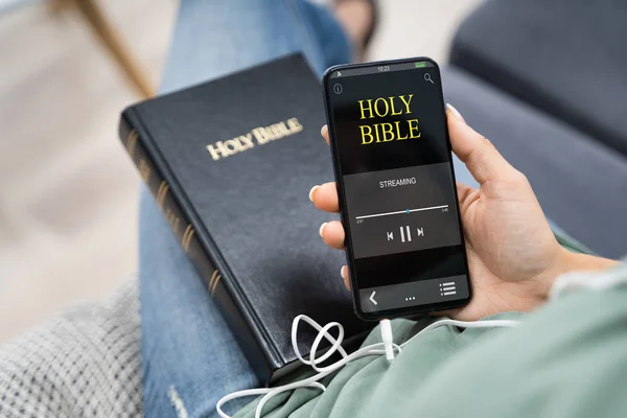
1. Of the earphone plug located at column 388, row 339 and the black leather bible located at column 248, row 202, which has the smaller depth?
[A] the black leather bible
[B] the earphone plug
[B] the earphone plug
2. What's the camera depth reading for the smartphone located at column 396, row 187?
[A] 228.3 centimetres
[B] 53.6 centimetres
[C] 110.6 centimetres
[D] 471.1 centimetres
[B] 53.6 centimetres
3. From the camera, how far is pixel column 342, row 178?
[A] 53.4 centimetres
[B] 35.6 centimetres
[A] 53.4 centimetres
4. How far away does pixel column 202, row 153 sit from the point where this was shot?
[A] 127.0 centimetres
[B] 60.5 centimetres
[B] 60.5 centimetres
